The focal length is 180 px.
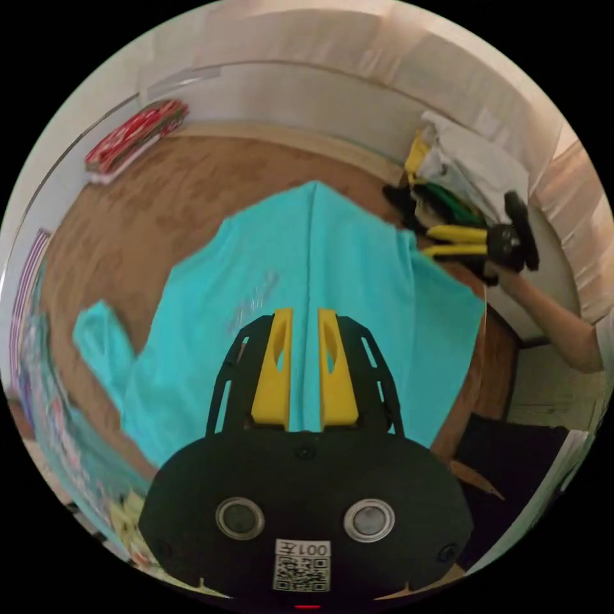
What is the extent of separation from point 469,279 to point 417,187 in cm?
29.6

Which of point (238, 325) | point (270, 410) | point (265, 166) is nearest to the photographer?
point (270, 410)

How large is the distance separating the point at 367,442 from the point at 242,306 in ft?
0.954

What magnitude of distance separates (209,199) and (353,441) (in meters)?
0.525

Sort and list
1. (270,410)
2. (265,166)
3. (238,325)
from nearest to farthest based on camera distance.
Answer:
(270,410), (238,325), (265,166)

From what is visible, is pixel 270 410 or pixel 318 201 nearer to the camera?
pixel 270 410

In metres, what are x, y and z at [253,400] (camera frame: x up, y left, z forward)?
(-0.036, 0.024, 0.066)

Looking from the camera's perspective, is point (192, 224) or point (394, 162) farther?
point (394, 162)

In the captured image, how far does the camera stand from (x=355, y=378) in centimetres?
7.6

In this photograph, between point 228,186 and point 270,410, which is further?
point 228,186

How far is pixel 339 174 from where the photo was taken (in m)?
0.416

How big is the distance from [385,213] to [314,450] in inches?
19.14

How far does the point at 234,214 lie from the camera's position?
1.169ft

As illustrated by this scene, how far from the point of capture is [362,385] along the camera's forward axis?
2.90 inches

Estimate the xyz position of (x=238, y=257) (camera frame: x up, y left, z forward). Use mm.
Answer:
(104, 141, 322)

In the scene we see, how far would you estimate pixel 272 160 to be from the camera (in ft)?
1.347

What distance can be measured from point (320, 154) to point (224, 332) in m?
0.575

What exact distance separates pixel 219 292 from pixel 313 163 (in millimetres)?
448

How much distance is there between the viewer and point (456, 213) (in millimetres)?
343

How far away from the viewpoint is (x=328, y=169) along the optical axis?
0.419 meters

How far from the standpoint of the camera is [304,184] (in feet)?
1.256

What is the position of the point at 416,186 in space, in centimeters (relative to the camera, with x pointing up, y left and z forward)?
(32.9, -27.4, 36.0)

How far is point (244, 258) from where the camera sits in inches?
12.67
